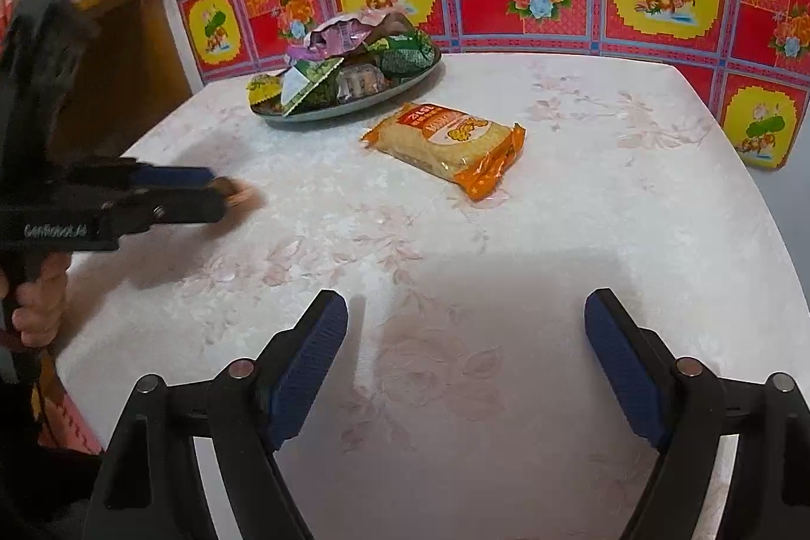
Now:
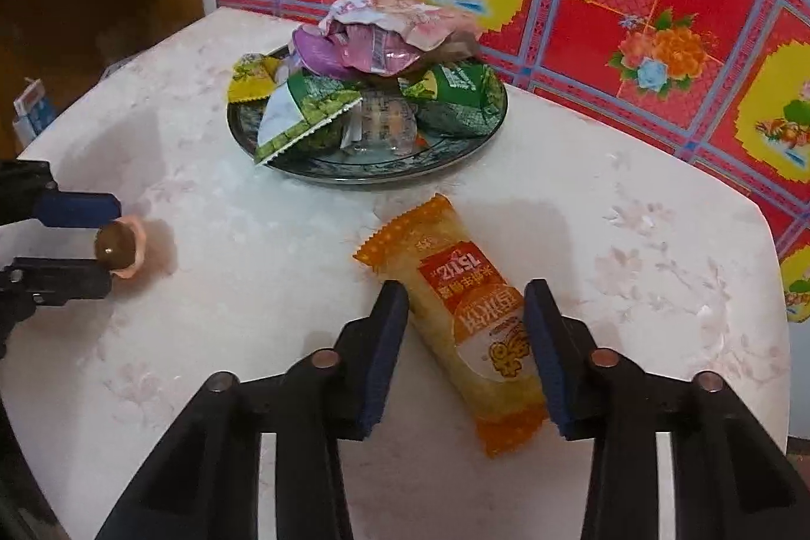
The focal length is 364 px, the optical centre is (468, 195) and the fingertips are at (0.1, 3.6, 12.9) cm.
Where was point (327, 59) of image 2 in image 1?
[314, 57]
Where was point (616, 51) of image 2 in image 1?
[509, 1]
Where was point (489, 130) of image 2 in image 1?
[430, 62]
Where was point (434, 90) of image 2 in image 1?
[386, 44]
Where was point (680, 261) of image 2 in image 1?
[593, 95]
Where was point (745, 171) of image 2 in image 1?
[648, 47]
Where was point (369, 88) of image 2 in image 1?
[346, 62]
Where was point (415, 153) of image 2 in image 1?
[386, 88]
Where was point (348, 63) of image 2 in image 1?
[329, 55]
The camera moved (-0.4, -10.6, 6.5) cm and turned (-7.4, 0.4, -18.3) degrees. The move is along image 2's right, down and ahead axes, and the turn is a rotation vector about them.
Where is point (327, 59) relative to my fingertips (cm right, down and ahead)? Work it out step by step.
In image 1: (314, 57)
Lens distortion: too large to triangulate
Depth by eye ≈ 18.0 cm
Right of the camera ≈ -7.7 cm
Down from the camera ≈ -7.5 cm
Offset = (right, down, depth) − fingertips = (-7.7, -7.5, 18.0) − (0.1, 3.6, 12.9) = (-7.8, -11.1, 5.1) cm
Would closing now pinch that exact spot? no
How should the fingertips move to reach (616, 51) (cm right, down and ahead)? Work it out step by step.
In image 1: (509, 1)
Lens distortion: too large to triangulate
Depth by eye ≈ 23.4 cm
Right of the camera ≈ 10.8 cm
Down from the camera ≈ -10.4 cm
Offset = (right, down, depth) − fingertips = (10.8, -10.4, 23.4) − (0.1, 3.6, 12.9) = (10.7, -14.0, 10.5) cm
Would closing now pinch that exact spot? no
